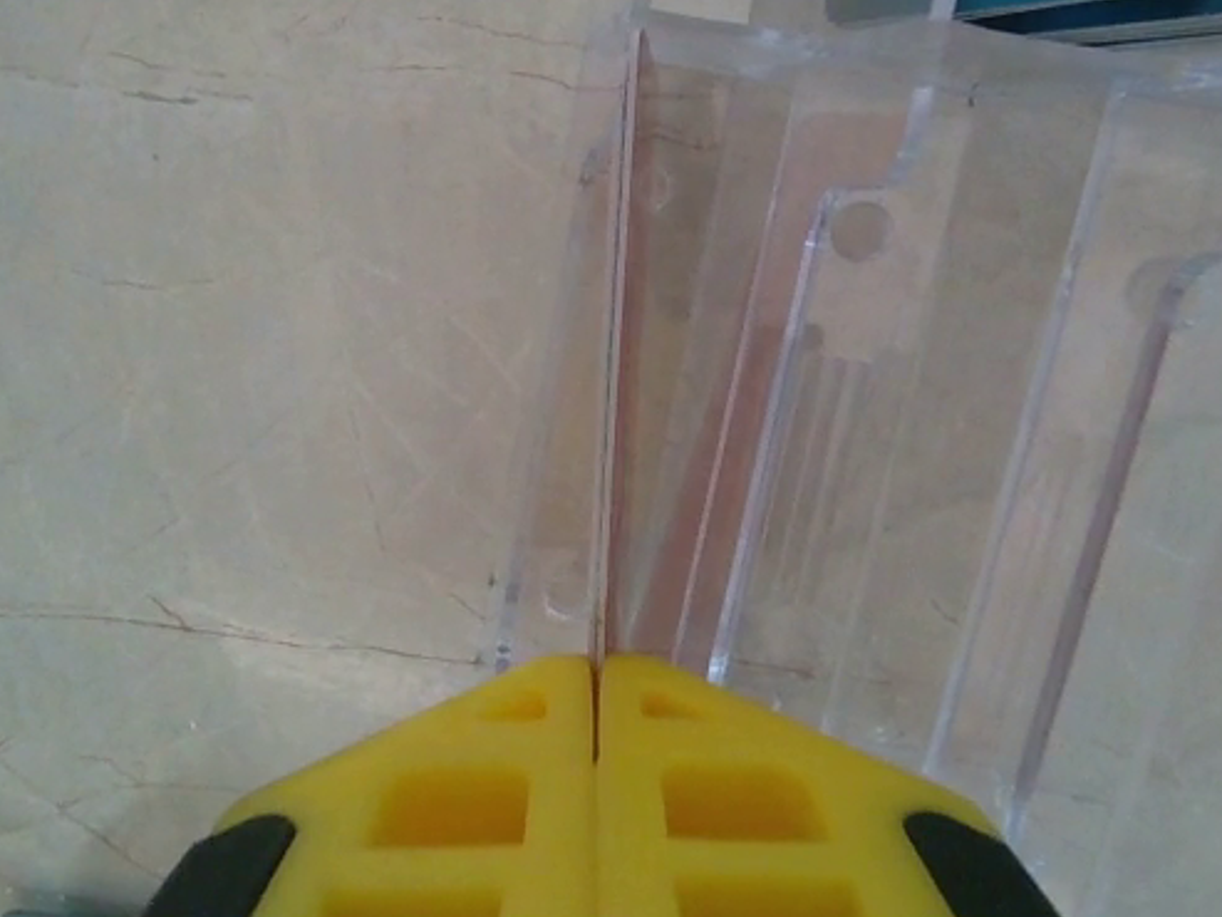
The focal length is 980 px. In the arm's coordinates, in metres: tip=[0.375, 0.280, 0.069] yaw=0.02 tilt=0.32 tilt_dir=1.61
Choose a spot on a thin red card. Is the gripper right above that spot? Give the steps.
Thin red card: pixel (606, 368)
Where the gripper would land: (593, 527)
Gap right in the picture ≈ 0.001 m
Gap up in the picture ≈ 0.024 m
Picture right, in the arm's axes = (cos(yaw), sin(yaw)) = (cos(0.02), sin(0.02)) = (1.000, 0.020)
Picture up, in the arm's axes = (-sin(yaw), cos(yaw)) = (-0.020, 1.000)
Move = gap right · picture right + gap up · picture up = 0.001 · (1.000, 0.020) + 0.024 · (-0.020, 1.000) = (0.001, 0.024) m
New position = tip + move = (0.375, 0.280) + (0.001, 0.024) = (0.376, 0.304) m
Distance to move = √(0.001² + 0.024²) = 0.024 m
Lined up (within 0.02 m)? 0.024 ≥ 0.02, so no
